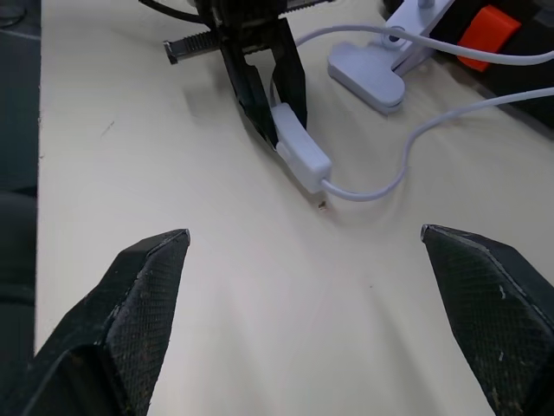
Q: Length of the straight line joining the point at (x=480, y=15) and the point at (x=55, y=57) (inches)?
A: about 12.9 inches
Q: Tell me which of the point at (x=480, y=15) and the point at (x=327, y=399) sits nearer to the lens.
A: the point at (x=327, y=399)
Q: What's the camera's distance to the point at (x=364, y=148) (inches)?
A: about 9.7 inches
